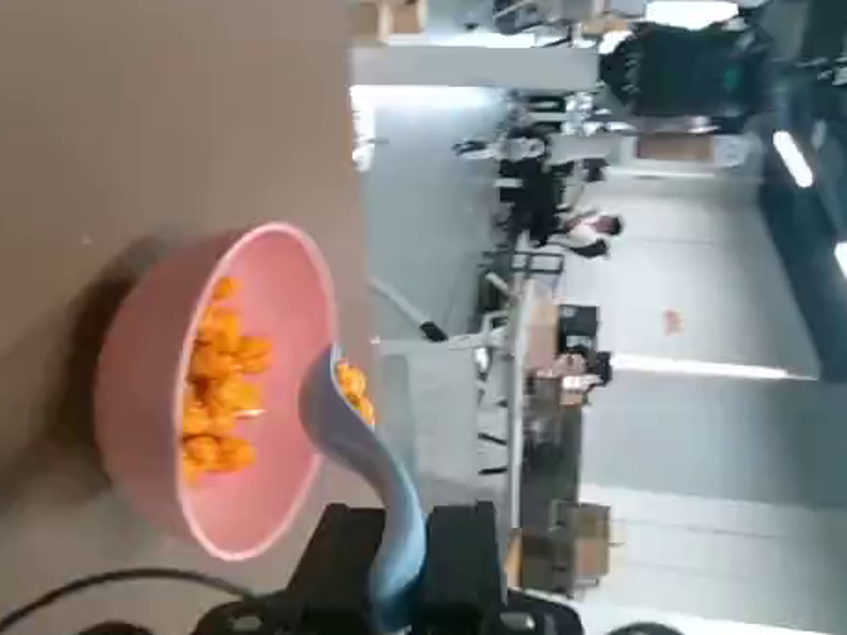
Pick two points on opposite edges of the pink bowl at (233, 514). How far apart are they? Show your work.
Physical size ~ 10.8 cm
Opposite edges: (190, 538), (233, 233)
Apparent size = sqrt((233 - 190)**2 + (538 - 233)**2) = 308 px
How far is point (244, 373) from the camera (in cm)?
33.5
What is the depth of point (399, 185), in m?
3.95
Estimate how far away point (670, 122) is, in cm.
204.1
